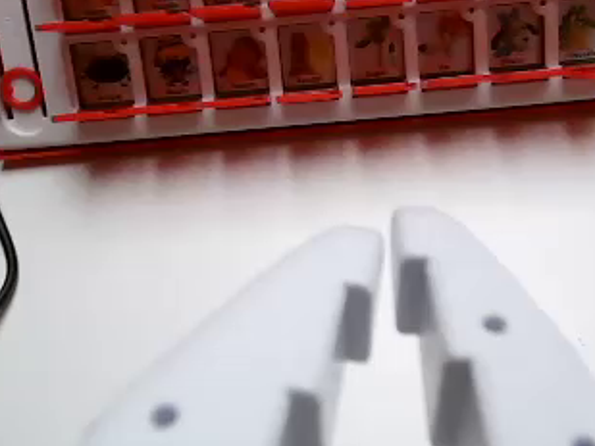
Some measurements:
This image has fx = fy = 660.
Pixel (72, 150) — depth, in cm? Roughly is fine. 32 centimeters or so.
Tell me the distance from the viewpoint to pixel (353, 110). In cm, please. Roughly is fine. About 30 centimeters.
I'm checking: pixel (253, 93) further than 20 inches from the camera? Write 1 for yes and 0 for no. 0
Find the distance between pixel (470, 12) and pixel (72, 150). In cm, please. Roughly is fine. Approximately 19 centimeters.
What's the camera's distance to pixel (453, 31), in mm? It's about 290 millimeters away.
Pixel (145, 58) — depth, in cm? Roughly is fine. 30 centimeters, roughly.
